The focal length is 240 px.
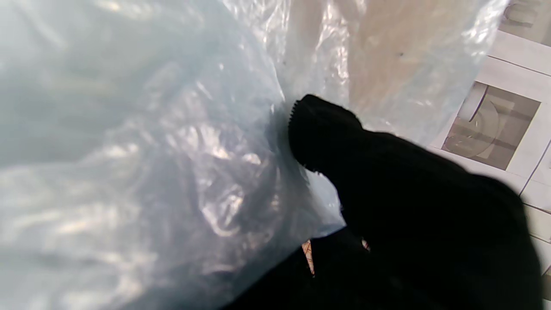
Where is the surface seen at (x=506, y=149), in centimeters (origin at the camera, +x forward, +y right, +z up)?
(40.9, 40.8, 0.9)

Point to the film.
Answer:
(142, 163)

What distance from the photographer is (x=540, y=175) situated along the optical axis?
40.9cm

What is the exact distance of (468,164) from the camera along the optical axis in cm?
42.2

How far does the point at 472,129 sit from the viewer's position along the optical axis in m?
0.41

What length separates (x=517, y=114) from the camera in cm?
39.6

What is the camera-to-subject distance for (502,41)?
38.2cm

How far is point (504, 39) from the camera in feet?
1.25

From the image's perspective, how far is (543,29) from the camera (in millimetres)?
381

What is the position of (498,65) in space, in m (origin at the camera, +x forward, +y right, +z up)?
(0.387, 0.375, 0.149)

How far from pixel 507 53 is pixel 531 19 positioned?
2.95 inches

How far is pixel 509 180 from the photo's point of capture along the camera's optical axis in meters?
0.42
